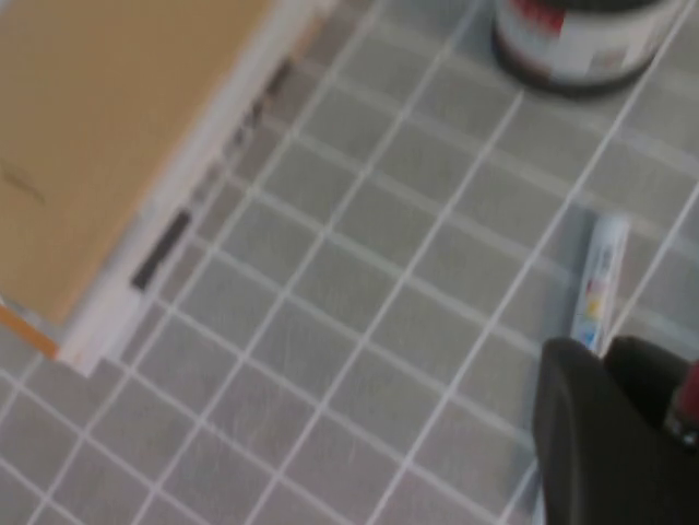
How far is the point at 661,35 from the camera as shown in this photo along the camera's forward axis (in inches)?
11.69

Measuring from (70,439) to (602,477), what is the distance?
326 mm

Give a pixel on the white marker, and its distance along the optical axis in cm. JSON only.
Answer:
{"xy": [600, 289], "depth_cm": 30.1}

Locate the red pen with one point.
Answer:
[688, 397]

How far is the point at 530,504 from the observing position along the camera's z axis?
29.7 cm

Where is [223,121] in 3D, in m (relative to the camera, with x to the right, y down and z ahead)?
(-0.064, -0.080, 0.359)

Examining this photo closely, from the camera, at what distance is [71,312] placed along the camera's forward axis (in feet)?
1.108

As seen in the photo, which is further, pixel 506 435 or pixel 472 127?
pixel 472 127

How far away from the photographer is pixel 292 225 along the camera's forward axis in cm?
35.2

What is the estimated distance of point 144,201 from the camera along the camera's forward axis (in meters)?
0.349

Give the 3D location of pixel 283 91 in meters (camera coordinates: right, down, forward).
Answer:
(-0.032, -0.101, 0.373)

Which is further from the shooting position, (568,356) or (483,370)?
(483,370)

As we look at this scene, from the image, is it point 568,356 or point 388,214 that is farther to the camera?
point 388,214

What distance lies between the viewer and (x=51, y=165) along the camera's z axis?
14.03 inches

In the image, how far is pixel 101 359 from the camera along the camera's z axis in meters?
0.354

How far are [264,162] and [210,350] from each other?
0.107m

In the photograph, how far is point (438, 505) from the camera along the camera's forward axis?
305 millimetres

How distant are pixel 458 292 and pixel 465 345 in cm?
2.6

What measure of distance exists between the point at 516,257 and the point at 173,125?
19.2 cm
